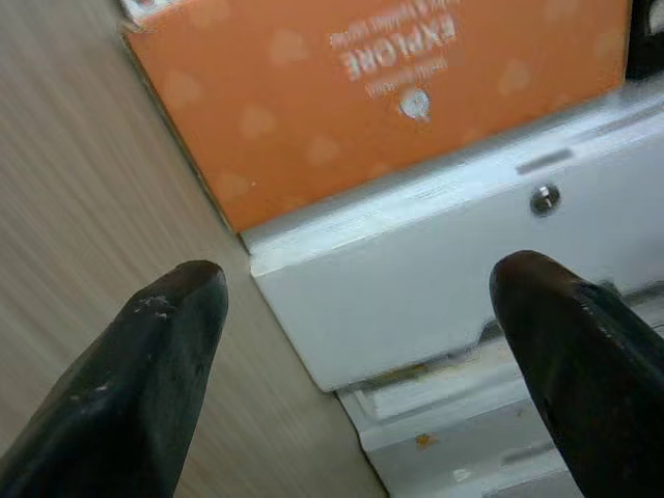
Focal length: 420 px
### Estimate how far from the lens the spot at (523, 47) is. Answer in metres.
0.242 m.

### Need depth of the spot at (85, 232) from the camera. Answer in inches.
5.7 in.

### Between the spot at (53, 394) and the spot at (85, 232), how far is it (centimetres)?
10.3 cm.

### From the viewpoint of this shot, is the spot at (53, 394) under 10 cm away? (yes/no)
Yes.

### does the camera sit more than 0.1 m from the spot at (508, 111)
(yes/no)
Yes.

